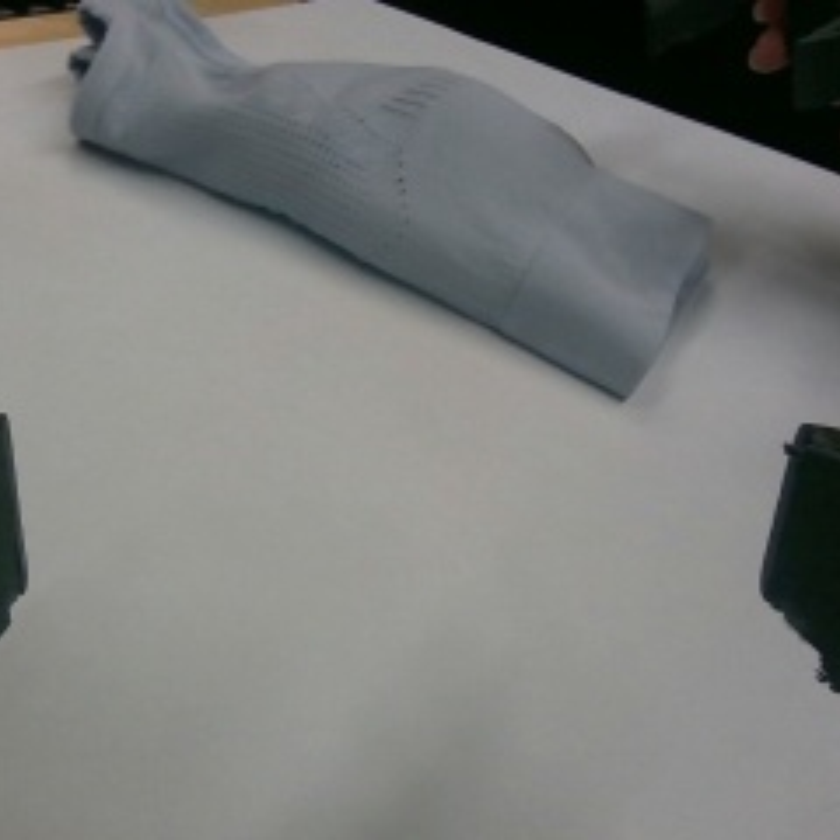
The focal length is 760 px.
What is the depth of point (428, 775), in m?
0.16
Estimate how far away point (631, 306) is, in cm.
27.9
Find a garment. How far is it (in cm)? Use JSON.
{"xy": [421, 194], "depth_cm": 29.6}
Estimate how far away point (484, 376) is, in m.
0.27
